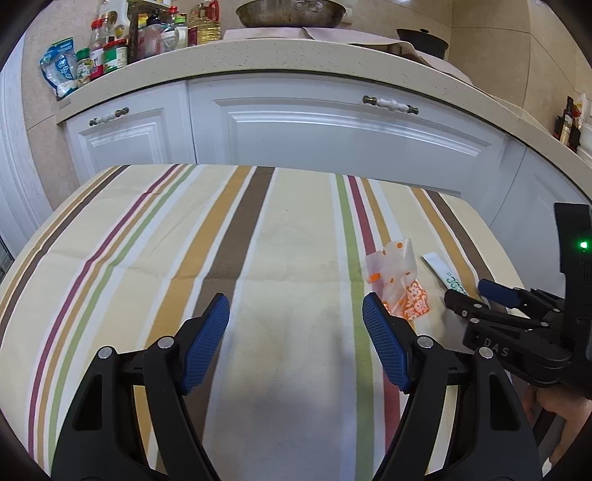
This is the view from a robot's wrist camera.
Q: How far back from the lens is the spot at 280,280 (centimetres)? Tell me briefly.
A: From the lens, the spot at 280,280 is about 19.3 cm away.
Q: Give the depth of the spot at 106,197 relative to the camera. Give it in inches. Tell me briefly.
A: In camera coordinates, the spot at 106,197 has a depth of 11.0 in.
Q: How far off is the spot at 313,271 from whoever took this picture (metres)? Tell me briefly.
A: From the viewpoint of this photo, the spot at 313,271 is 0.202 m away.
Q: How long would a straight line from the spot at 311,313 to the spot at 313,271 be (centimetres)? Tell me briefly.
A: The distance of the spot at 311,313 from the spot at 313,271 is about 4.3 cm.
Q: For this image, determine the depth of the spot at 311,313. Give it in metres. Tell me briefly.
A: Measured from the camera, the spot at 311,313 is 0.171 m away.
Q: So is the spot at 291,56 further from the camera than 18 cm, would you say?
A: yes
